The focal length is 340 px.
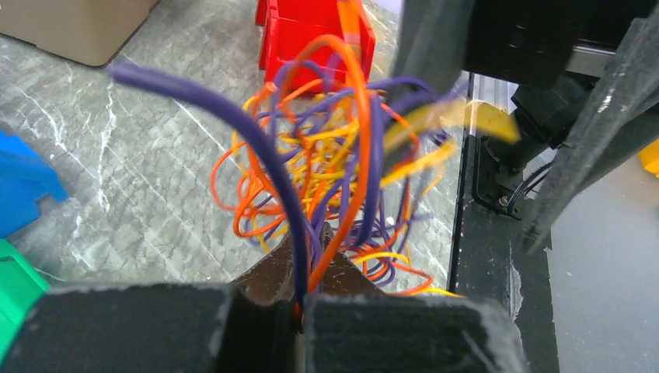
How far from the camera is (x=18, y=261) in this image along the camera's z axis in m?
0.197

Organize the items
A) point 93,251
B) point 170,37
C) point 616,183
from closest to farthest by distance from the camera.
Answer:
point 93,251 → point 170,37 → point 616,183

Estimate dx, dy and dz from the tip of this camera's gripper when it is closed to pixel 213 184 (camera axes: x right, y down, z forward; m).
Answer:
(-0.097, -0.021, 0.151)

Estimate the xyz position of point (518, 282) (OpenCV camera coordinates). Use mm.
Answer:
(201, 99, 351)

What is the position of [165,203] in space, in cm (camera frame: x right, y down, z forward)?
(-13.7, 1.2, 28.1)

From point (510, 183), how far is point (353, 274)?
41.3 centimetres

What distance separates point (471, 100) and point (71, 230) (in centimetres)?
52.6

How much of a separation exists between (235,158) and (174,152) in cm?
5.5

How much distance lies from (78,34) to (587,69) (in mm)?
367

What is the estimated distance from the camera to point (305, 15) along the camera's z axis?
1.561ft

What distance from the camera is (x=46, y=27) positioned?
0.288 m

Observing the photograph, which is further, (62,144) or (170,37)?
(170,37)

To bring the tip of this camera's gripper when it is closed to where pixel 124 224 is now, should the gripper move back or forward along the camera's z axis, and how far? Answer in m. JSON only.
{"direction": "forward", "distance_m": 0.112}

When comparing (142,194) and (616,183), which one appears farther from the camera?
(616,183)

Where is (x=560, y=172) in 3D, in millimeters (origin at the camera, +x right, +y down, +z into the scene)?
(58, -4, 84)

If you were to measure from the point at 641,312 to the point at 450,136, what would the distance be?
30.6cm

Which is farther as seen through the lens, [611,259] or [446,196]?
[611,259]

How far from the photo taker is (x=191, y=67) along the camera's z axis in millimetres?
371

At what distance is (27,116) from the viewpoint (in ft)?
0.923

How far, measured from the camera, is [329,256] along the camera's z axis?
96 millimetres

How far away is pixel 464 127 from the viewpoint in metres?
0.482

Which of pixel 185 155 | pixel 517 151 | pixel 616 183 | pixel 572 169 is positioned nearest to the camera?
pixel 572 169

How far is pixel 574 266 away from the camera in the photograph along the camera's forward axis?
0.397 m

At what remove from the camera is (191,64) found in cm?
37.5

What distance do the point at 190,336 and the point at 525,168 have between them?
1.667 feet

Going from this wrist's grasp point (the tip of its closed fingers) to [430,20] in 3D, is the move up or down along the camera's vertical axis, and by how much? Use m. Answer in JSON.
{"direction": "up", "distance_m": 0.069}

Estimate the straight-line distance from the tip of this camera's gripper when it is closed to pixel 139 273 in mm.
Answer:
172
